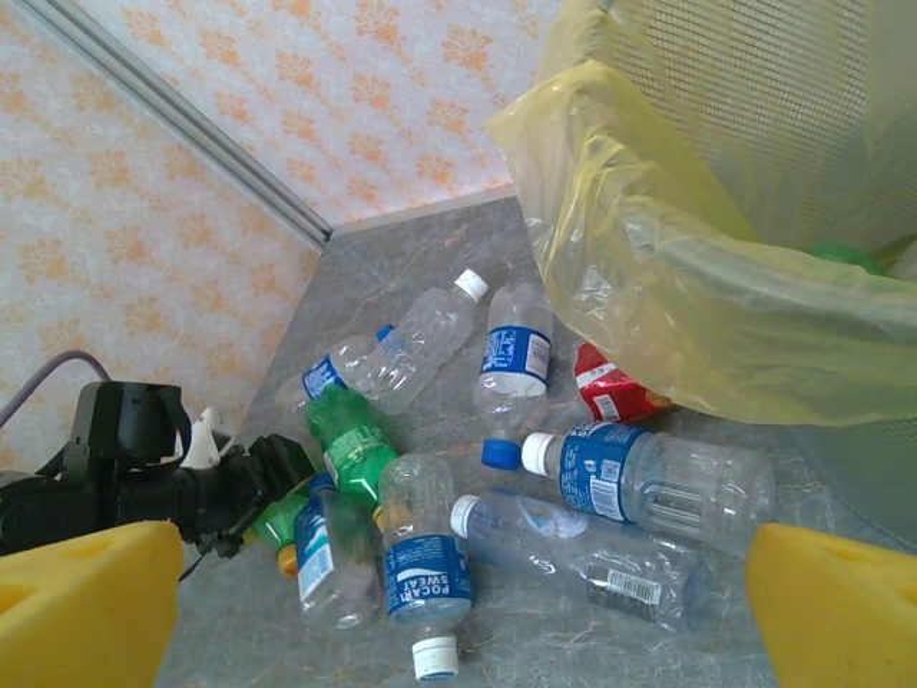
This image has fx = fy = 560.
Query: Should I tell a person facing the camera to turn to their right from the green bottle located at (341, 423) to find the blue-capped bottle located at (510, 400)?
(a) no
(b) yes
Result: (a)
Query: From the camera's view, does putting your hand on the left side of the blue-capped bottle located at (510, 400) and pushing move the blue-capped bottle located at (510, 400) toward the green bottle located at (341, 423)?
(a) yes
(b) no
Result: (b)
